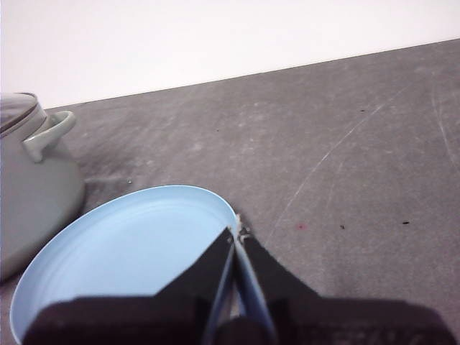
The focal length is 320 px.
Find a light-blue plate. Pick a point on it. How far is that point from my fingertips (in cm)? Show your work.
Where the fingertips would meet: pixel (235, 233), depth ~ 13.4 cm
Light-blue plate: pixel (128, 247), depth ~ 32.8 cm
Forward = object depth - fingertip depth = 32.8 - 13.4 = 19.4 cm
Right of the fingertips ~ -10.8 cm
Down from the fingertips ~ 5.1 cm
Distance = sqrt(forward**2 + right**2 + down**2) = sqrt(19.4**2 + (-10.8)**2 + 5.1**2) = 22.8 cm
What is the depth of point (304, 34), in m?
0.697
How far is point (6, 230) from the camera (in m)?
0.300
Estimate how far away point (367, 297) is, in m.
0.236
